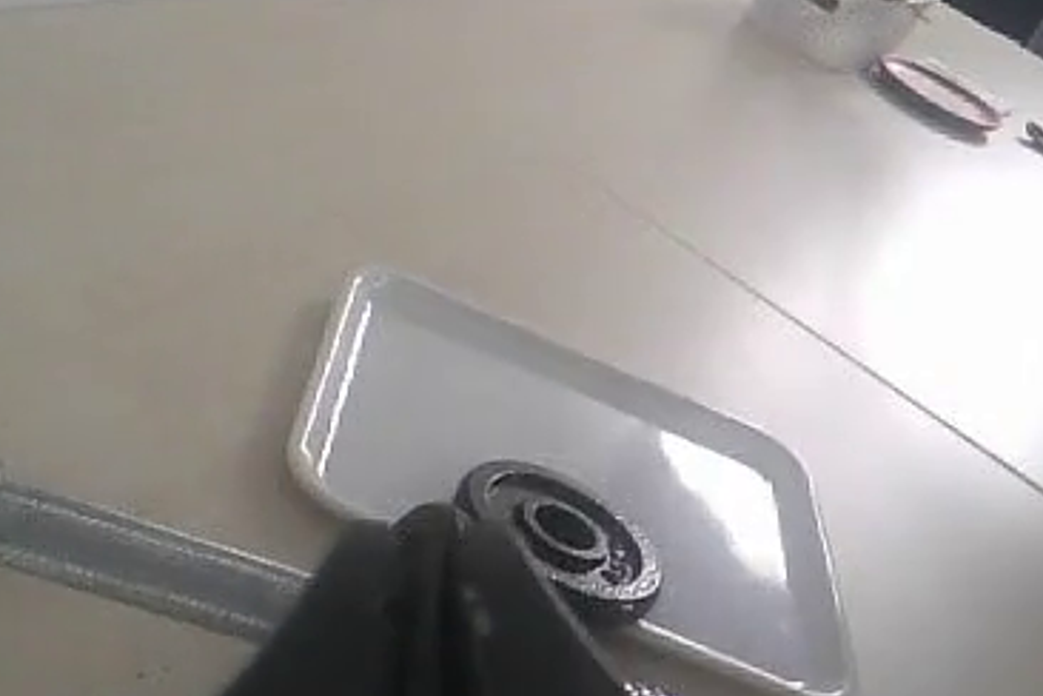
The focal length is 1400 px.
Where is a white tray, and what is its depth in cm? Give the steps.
Pixel: (434, 389)
Edge pixels: (316, 371), (834, 586)
Apparent size = sqrt((834 - 316)**2 + (586 - 371)**2) = 561 px
Real size ~ 25.7 cm
Depth = focal length * real size / apparent size = 1400 * 25.7 / 561 = 64.1 cm
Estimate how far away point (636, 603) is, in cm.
55.6
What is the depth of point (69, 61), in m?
0.784
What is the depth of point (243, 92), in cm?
83.9
